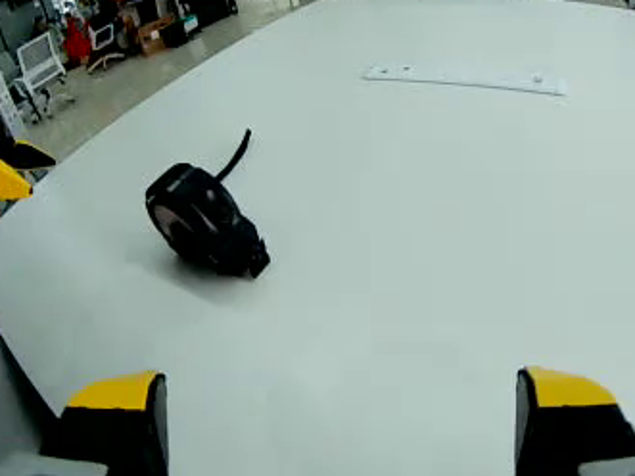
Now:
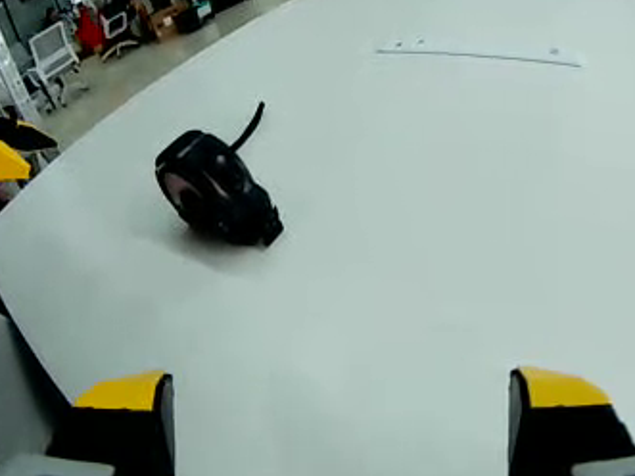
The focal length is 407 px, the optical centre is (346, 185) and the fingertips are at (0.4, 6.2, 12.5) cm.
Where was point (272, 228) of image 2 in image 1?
[259, 260]
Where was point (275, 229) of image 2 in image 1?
[262, 261]
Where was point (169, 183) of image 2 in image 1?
[160, 215]
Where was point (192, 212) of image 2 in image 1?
[182, 243]
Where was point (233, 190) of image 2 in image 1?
[221, 225]
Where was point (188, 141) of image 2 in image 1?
[177, 174]
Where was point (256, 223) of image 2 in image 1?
[243, 255]
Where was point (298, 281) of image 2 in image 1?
[290, 306]
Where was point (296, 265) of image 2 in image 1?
[288, 292]
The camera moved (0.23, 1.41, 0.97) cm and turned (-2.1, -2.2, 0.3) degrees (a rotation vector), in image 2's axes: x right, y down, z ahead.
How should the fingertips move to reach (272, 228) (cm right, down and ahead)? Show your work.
Same point in image 1: (259, 260)
Lens distortion: too large to triangulate
Depth ~ 31.3 cm
Right of the camera = (x - centre x) * depth / focal length = (272 - 346) * 31.3 / 407 = -5.7 cm
Down from the camera = (y - centre y) * depth / focal length = (228 - 185) * 31.3 / 407 = 3.3 cm
Offset = (right, down, depth) - fingertips = (-5.7, 3.3, 31.3) - (0.4, 6.2, 12.5) = (-6.1, -2.9, 18.8) cm
Between the fingers? no
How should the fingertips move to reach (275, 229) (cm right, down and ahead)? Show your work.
Same point in image 1: (262, 261)
Lens distortion: too large to triangulate
Depth ~ 31.5 cm
Right of the camera = (x - centre x) * depth / focal length = (275 - 346) * 31.5 / 407 = -5.5 cm
Down from the camera = (y - centre y) * depth / focal length = (229 - 185) * 31.5 / 407 = 3.4 cm
Offset = (right, down, depth) - fingertips = (-5.5, 3.4, 31.5) - (0.4, 6.2, 12.5) = (-5.9, -2.8, 19.0) cm
Between the fingers? no
